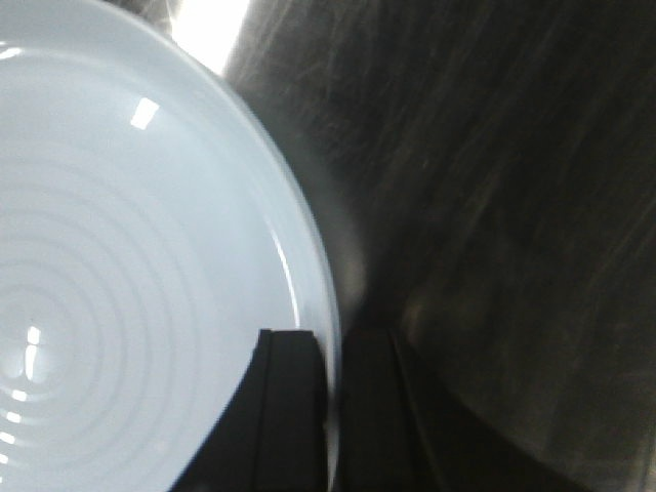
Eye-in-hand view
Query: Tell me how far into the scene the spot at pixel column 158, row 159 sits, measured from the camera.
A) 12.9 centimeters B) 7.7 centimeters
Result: A) 12.9 centimeters
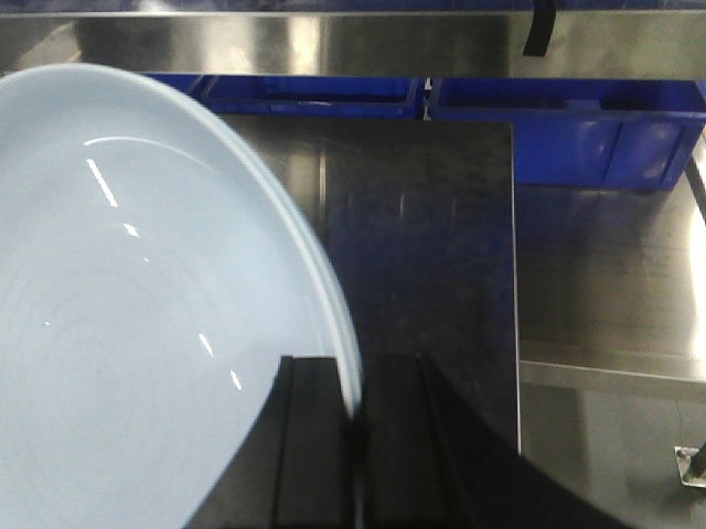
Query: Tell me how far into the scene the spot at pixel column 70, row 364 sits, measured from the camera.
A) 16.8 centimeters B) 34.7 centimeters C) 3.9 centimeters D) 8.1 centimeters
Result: A) 16.8 centimeters
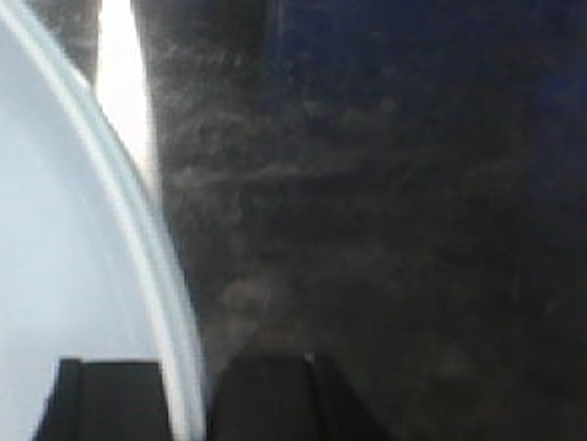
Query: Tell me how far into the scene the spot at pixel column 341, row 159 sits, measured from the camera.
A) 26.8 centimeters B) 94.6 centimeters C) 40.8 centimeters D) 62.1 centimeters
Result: C) 40.8 centimeters
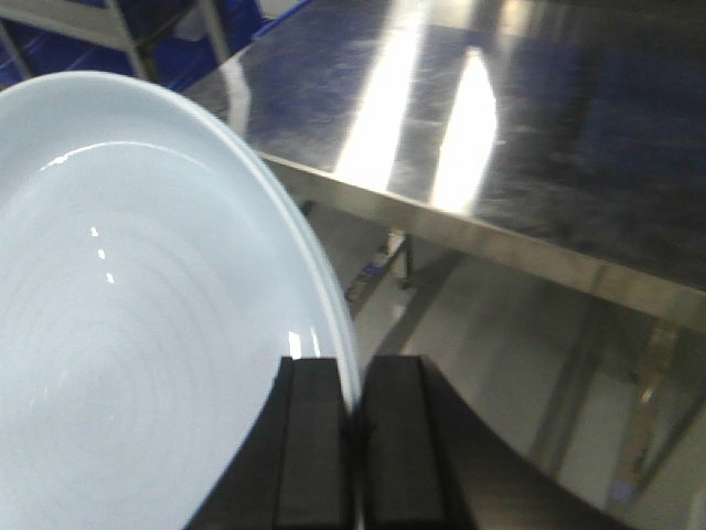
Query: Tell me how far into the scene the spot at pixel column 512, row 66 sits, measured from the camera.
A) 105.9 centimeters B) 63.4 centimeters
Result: B) 63.4 centimeters
